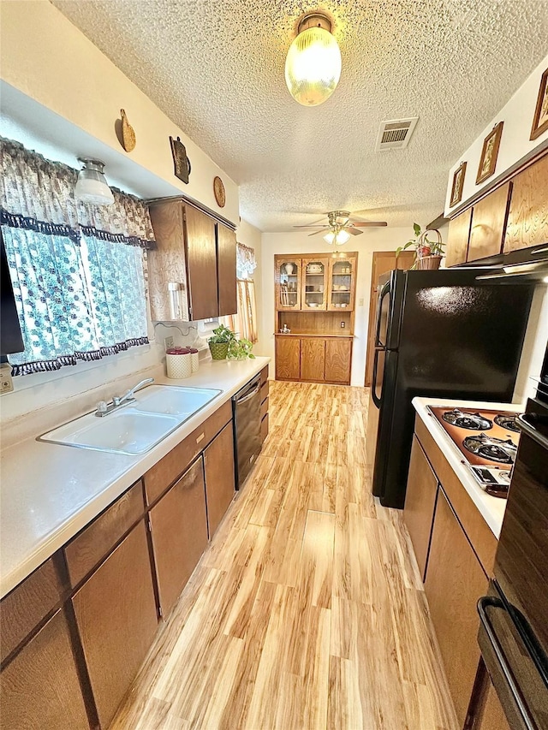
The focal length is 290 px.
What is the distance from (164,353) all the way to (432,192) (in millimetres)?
2900

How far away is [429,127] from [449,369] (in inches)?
56.2

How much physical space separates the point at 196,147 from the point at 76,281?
3.91ft

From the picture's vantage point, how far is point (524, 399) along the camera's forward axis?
167 cm

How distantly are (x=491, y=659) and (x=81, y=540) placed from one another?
1.14 metres

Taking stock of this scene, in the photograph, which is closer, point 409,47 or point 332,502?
point 409,47

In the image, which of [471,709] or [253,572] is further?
[253,572]

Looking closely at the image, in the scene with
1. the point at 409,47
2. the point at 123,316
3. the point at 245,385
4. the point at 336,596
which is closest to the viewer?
the point at 409,47

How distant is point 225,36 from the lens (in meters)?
1.10

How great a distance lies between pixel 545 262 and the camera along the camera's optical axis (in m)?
0.95

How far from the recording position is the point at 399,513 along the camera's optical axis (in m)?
2.04

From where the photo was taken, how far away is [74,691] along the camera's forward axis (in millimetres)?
841

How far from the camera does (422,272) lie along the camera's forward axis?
5.70ft

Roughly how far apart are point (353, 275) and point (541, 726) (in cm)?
460

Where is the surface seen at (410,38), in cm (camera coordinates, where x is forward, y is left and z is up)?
(111, -52, 126)

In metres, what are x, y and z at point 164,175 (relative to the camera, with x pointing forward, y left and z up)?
(1.57, 0.59, 1.03)

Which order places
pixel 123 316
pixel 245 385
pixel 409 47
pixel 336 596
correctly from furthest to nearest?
1. pixel 245 385
2. pixel 123 316
3. pixel 336 596
4. pixel 409 47

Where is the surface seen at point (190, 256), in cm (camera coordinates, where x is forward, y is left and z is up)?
(193, 56, 73)

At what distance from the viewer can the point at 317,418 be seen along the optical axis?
360cm

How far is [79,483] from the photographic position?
3.06ft

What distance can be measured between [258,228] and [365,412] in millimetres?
3133

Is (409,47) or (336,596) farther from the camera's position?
(336,596)

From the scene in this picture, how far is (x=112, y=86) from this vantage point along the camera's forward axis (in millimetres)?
1222
